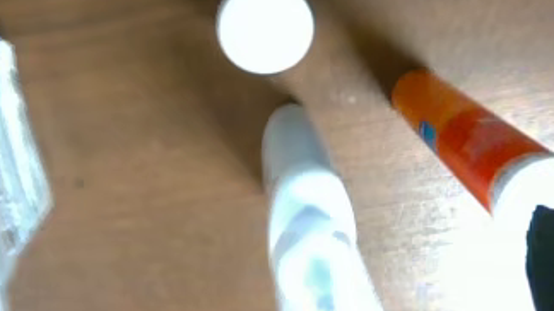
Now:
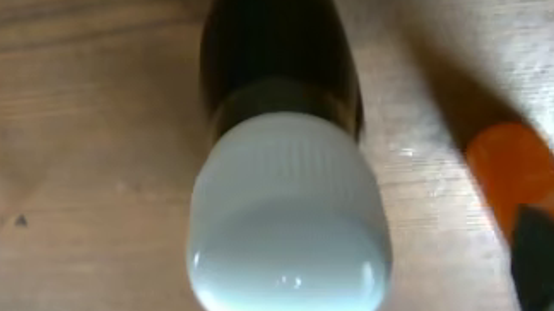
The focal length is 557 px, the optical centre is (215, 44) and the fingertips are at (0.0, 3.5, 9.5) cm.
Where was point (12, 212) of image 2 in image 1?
[74, 177]
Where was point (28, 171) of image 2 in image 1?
[88, 139]
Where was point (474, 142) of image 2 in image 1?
[395, 88]
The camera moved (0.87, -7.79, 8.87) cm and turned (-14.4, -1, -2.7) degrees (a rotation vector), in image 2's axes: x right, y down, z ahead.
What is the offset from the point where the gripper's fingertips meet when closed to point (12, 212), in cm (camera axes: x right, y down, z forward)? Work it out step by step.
Same point in image 1: (74, 177)
Lens distortion: small
Corrected for the turn = (74, 177) rotated by (14.4, 1, 2.7) degrees = (85, 28)
Shift in y = 28 − 212 = -184 px
Pixels from centre = 28 − 44 = -16 px
Depth = (focal length × move down − pixels from centre × move ahead) ÷ shift = (557 × (-7.79) − (-16) × 8.87) ÷ (-184) = (-4339.03 − (-141.92)) ÷ (-184) = -4197.11 ÷ (-184) = 22.8 cm
Right of the camera ≈ -8.4 cm
Down from the camera ≈ 7.0 cm
Offset = (right, down, depth) − fingertips = (-8.4, 7.0, 22.8) − (0.0, 3.5, 9.5) = (-8.4, 3.5, 13.3) cm
Between the fingers? no
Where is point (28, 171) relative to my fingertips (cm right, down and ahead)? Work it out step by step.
Same point in image 1: (88, 139)
Lens distortion: small
Corrected for the turn = (88, 139) rotated by (14.4, 1, 2.7) degrees = (98, -8)
Shift in y = -8 − 171 = -179 px
Pixels from centre = -8 − 44 = -52 px
Depth = (focal length × move down − pixels from centre × move ahead) ÷ shift = (557 × (-7.79) − (-52) × 8.87) ÷ (-179) = (-4339.03 − (-461.24)) ÷ (-179) = -3877.79 ÷ (-179) = 21.7 cm
Right of the camera = (x − centre x) × depth ÷ focal length = (28 − 215) × 21.7 ÷ 557 = -7.3 cm
Down from the camera = (y − centre y) × depth ÷ focal length = (171 − 44) × 21.7 ÷ 557 = 4.9 cm
Offset = (right, down, depth) − fingertips = (-7.3, 4.9, 21.7) − (0.0, 3.5, 9.5) = (-7.3, 1.4, 12.2) cm
Between the fingers? no
